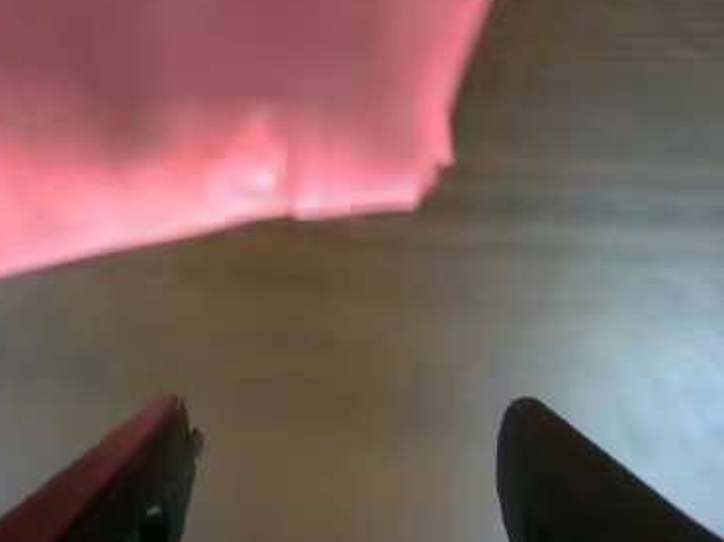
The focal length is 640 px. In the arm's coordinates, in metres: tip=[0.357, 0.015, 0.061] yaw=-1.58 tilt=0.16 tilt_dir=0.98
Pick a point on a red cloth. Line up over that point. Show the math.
Red cloth: at (87, 49)
Spot straight below the gripper: (384, 239)
Error right in the picture ≈ -0.074 m
Error up in the picture ≈ 0.046 m
Picture right, in the arm's axes = (cos(yaw), sin(yaw)) = (cos(-1.58), sin(-1.58)) = (-0.009, -1.000)
Picture up, in the arm's axes = (-sin(yaw), cos(yaw)) = (1.000, -0.009)
Move = error right · picture right + error up · picture up = -0.074 · (-0.009, -1.000) + 0.046 · (1.000, -0.009) = (0.047, 0.074) m
Goal = tip + move = (0.357, 0.015) + (0.047, 0.074) = (0.404, 0.089) m
Length of the move = √(0.047² + 0.074²) = 0.088 m
Already lined up (within 0.02 m)? 0.088 ≥ 0.02, so no
